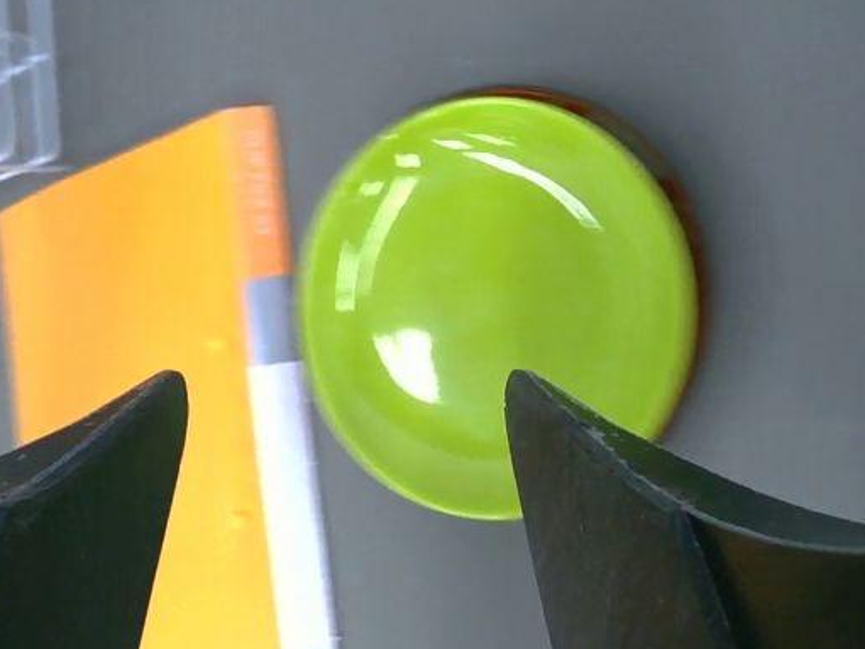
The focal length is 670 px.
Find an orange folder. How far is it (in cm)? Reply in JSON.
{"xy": [127, 263], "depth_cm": 36.9}
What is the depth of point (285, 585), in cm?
30.8
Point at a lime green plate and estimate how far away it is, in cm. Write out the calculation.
Pixel: (495, 238)
Edges: (317, 400), (666, 200)
Apparent size = √((666 − 317)² + (400 − 200)²) = 402 px
Physical size ≈ 15.2 cm
Depth = focal length × physical size ÷ apparent size = 670 × 15.2 ÷ 402 = 25.3 cm
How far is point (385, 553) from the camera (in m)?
0.29
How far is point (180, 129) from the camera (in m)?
0.34
